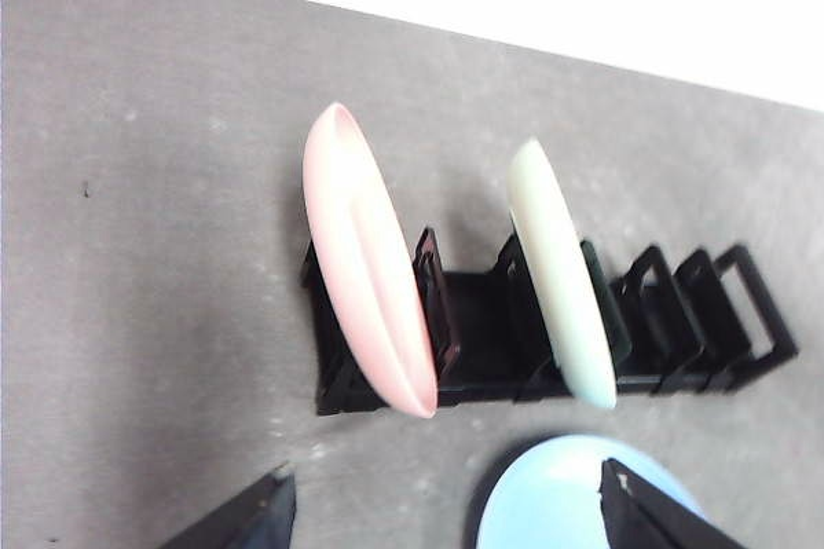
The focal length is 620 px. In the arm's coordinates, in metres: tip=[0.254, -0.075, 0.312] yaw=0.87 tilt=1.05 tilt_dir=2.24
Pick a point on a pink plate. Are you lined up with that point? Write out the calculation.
Pink plate: at (359, 241)
Going straight down, the gripper lands: below the image
Offset right in the image ≈ -0.009 m
Offset up in the image ≈ 0.174 m
Image right, in the arm's axes = (cos(yaw), sin(yaw)) = (cos(0.87), sin(0.87)) = (0.645, 0.764)
Image up, in the arm's axes = (-sin(yaw), cos(yaw)) = (-0.764, 0.645)
Move = offset right · image right + offset up · image up = -0.009 · (0.645, 0.764) + 0.174 · (-0.764, 0.645) = (-0.139, 0.105) m
Goal = tip + move = (0.254, -0.075) + (-0.139, 0.105) = (0.115, 0.030) m
Length of the move = √((-0.139)² + 0.105²) = 0.174 m
Lined up (within 0.02 m)? 0.174 ≥ 0.02, so no
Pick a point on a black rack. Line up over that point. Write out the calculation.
Black rack: at (677, 336)
Going straight down, the gripper lands: below the image
Offset right in the image ≈ 0.282 m
Offset up in the image ≈ 0.268 m
Image right, in the arm's axes = (cos(yaw), sin(yaw)) = (cos(0.87), sin(0.87)) = (0.645, 0.764)
Image up, in the arm's axes = (-sin(yaw), cos(yaw)) = (-0.764, 0.645)
Move = offset right · image right + offset up · image up = 0.282 · (0.645, 0.764) + 0.268 · (-0.764, 0.645) = (-0.023, 0.388) m
Goal = tip + move = (0.254, -0.075) + (-0.023, 0.388) = (0.231, 0.313) m
Length of the move = √((-0.023)² + 0.388²) = 0.389 m
Already lined up (within 0.02 m)? 0.389 ≥ 0.02, so no
